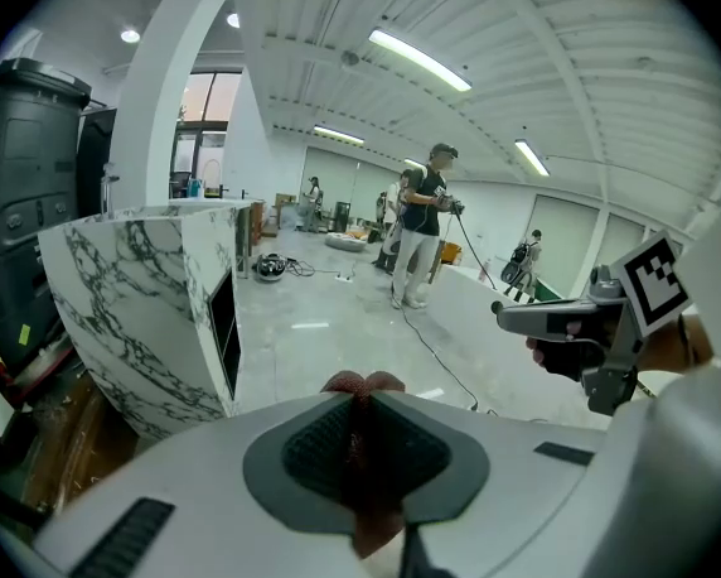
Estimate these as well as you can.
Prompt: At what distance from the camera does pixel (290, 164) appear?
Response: 466.1cm

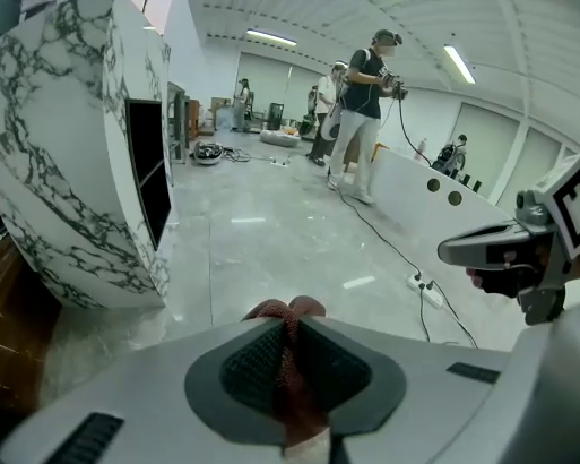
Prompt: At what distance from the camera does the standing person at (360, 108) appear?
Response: 132.7cm

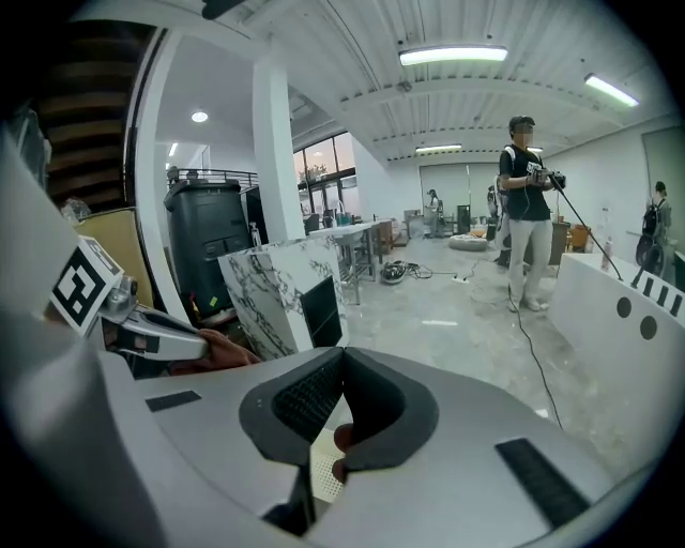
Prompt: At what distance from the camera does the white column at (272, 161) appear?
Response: 101.9cm

